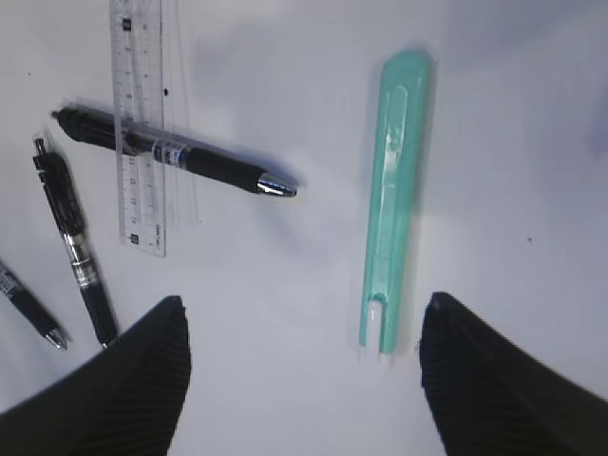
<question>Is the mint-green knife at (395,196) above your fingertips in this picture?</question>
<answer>yes</answer>
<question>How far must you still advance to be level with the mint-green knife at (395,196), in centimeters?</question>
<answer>6</answer>
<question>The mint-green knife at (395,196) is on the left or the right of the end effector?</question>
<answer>right</answer>
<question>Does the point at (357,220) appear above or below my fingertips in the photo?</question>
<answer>above</answer>
